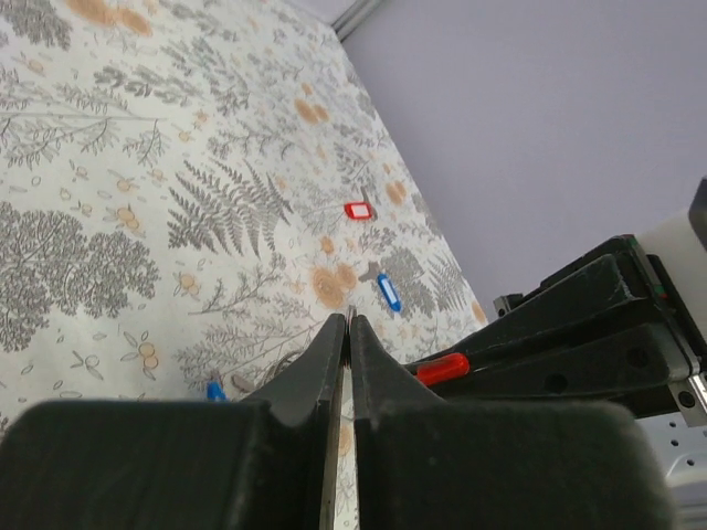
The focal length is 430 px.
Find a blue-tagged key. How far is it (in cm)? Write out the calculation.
Pixel: (383, 282)
Opposite edges: (380, 273), (399, 312)
Apparent size = √((399 − 380)² + (312 − 273)²) = 43 px
Real size ≈ 5.1 cm
Distance = focal length × real size ÷ apparent size = 430 × 5.1 ÷ 43 = 51.0 cm
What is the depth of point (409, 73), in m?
0.792
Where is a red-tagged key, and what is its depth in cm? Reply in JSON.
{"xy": [357, 210], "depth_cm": 53.5}
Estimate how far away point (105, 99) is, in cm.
31.8
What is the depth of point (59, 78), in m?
0.296
